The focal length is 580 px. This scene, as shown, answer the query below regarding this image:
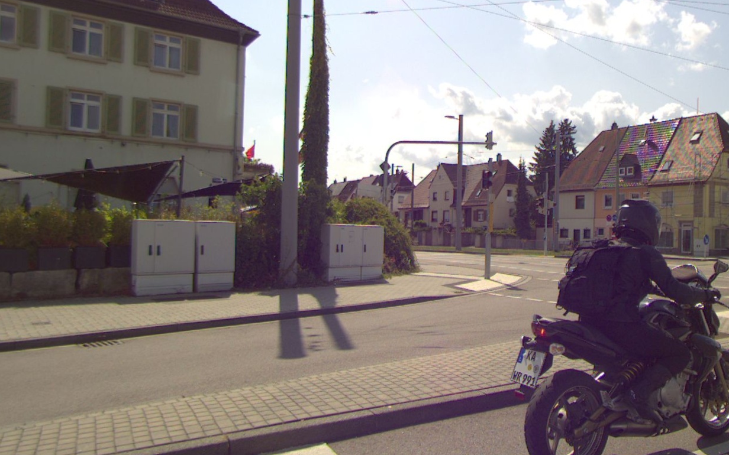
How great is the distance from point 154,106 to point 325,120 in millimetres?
13314

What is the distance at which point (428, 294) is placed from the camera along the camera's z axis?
12565mm

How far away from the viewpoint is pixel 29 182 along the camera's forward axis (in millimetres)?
25229

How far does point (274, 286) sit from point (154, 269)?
245 centimetres

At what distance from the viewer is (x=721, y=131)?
160 feet

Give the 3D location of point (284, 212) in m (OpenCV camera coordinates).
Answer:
(-1.85, -0.35, 14.09)

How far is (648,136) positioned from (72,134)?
50.1 metres

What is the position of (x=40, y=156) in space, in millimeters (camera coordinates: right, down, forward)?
(-12969, -2791, 25417)

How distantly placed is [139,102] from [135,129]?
116cm

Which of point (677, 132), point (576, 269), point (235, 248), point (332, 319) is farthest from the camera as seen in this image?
point (677, 132)

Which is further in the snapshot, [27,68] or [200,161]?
[200,161]

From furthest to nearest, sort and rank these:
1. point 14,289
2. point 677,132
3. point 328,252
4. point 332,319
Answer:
point 677,132, point 328,252, point 14,289, point 332,319

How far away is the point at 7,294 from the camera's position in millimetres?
11626

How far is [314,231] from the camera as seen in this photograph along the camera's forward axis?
1642 cm

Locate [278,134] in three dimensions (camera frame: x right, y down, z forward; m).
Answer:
(-2.00, -2.13, 14.21)

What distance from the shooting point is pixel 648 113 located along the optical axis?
5710 cm

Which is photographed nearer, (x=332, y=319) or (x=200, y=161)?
(x=332, y=319)

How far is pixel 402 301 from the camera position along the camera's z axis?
1168cm

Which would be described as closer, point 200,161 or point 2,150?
point 2,150

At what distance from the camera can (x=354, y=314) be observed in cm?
1011

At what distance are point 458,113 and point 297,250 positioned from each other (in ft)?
81.3

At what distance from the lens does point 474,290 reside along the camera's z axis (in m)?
13.0

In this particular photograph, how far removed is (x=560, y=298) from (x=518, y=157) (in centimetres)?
6457
